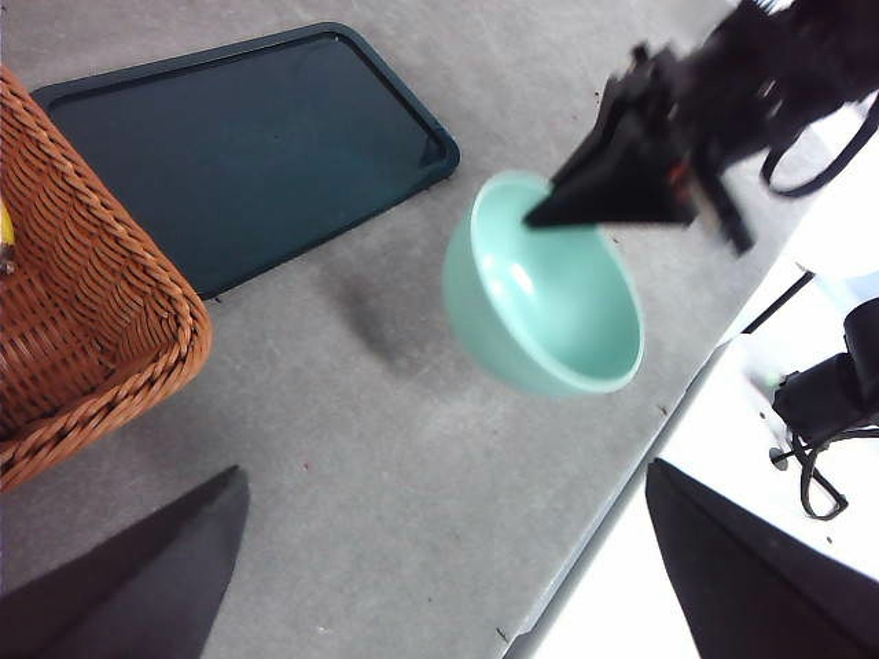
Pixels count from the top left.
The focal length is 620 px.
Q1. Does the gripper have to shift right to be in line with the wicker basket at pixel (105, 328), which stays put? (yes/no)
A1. no

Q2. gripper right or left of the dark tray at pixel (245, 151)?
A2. right

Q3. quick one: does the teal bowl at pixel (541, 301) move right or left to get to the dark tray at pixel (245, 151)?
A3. left

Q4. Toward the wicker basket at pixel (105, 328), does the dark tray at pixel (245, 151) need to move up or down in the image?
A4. down

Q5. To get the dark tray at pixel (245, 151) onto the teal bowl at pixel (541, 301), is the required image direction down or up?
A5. down

